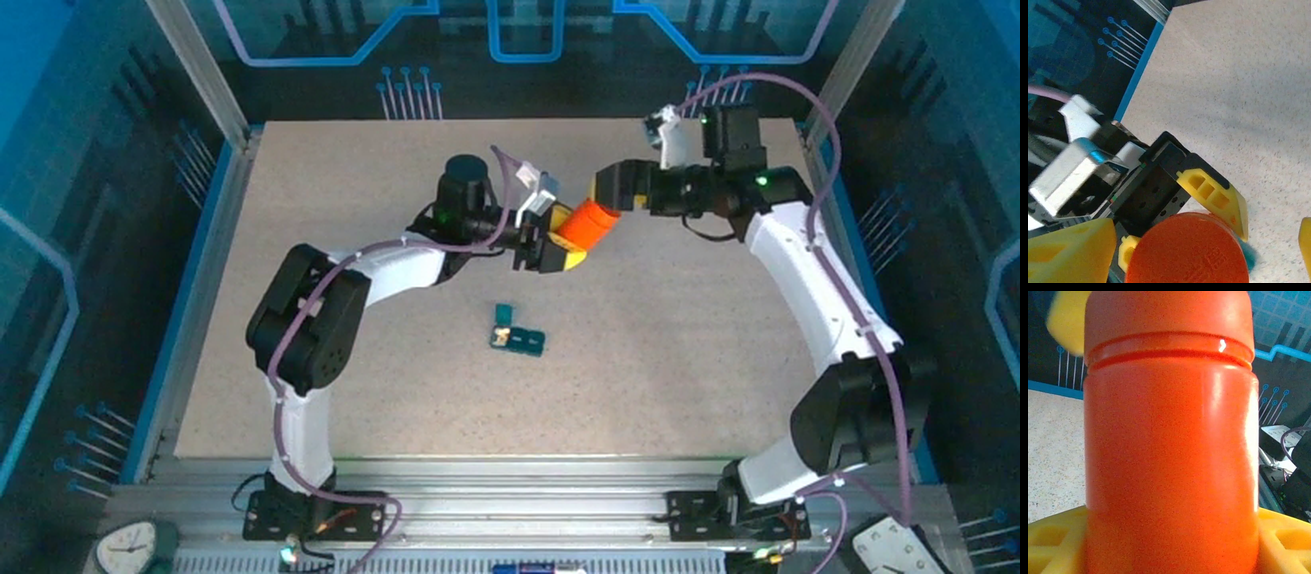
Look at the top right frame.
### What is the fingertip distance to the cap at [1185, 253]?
13 millimeters

